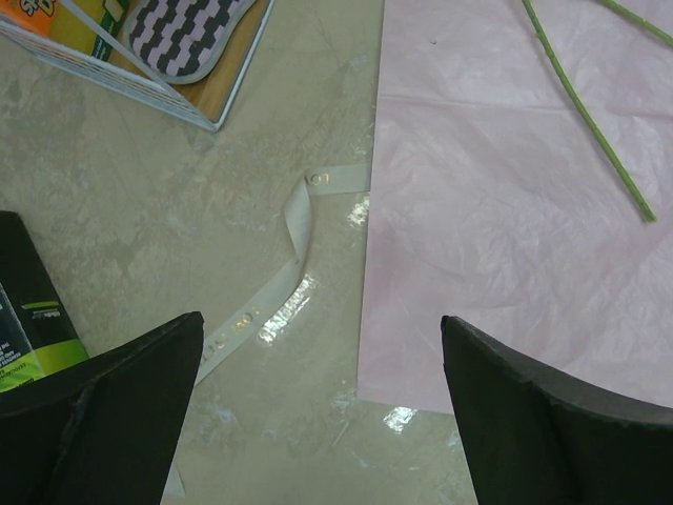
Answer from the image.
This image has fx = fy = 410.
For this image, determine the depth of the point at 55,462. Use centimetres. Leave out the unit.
7.1
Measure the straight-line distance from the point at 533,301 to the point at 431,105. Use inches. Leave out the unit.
7.5
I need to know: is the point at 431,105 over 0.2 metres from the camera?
Yes
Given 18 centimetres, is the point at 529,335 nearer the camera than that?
No
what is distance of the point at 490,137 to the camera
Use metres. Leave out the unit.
0.355
